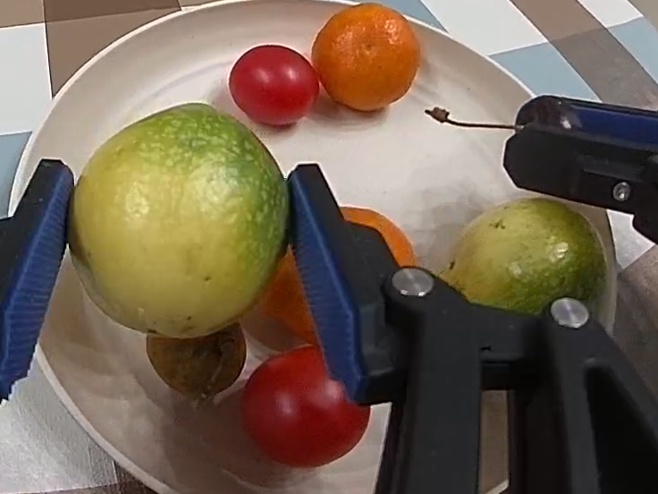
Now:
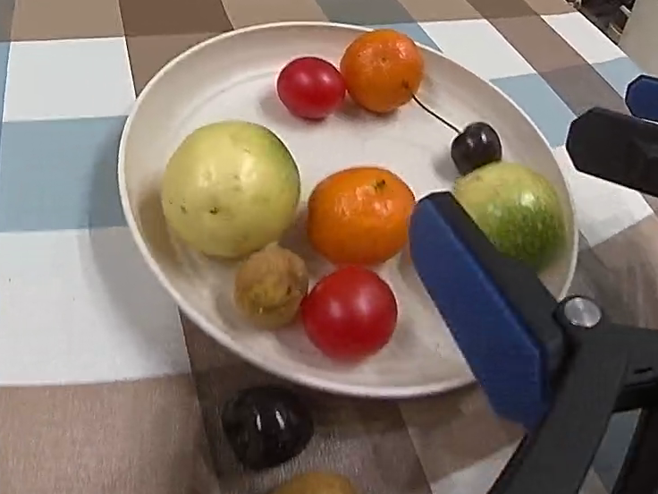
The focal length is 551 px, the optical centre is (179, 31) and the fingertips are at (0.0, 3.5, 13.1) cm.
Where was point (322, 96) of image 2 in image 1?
[288, 96]
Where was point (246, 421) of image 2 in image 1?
out of view
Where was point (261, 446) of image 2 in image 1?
out of view
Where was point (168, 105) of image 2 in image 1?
[91, 114]
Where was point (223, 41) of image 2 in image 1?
[162, 26]
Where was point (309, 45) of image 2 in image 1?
[272, 24]
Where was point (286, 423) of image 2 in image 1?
out of view
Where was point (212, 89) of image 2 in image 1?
[148, 90]
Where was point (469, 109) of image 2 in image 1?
[473, 99]
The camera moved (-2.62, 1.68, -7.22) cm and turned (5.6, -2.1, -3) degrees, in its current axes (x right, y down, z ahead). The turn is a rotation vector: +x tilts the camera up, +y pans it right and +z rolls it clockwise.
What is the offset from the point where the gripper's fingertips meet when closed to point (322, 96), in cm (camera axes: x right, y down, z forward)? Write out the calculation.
Match in image 1: (288, 96)
Lens distortion: small
With the camera's turn undone = (288, 96) rotated by (-5.6, 2.1, 3) degrees = (306, 158)
Parallax in y = 158 - 96 = 62 px
Pixels from centre = 158 - 31 = 127 px
Depth = (focal length · move down - pixels from centre · move ahead) / parallax = (551 · 1.68 - 127 · (-7.22)) / 62 = (925.68 - (-916.94)) / 62 = 1842.62 / 62 = 29.7 cm
Right of the camera ≈ 7.9 cm
Down from the camera ≈ 3.6 cm
From the fingertips = (right, down, depth) - fingertips = (7.9, 3.6, 29.7) - (0.0, 3.5, 13.1) = (7.9, 0.1, 16.6) cm
Would the fingertips close on that exact spot? no
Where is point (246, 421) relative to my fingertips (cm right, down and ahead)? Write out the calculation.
Match in image 1: out of view, so can't triangulate
Depth ≈ 14.9 cm
Right of the camera ≈ 2.3 cm
Down from the camera ≈ 13.0 cm
From the fingertips = (right, down, depth) - fingertips = (2.3, 13.0, 14.9) - (0.0, 3.5, 13.1) = (2.3, 9.5, 1.8) cm
Would the fingertips close on that exact spot? no
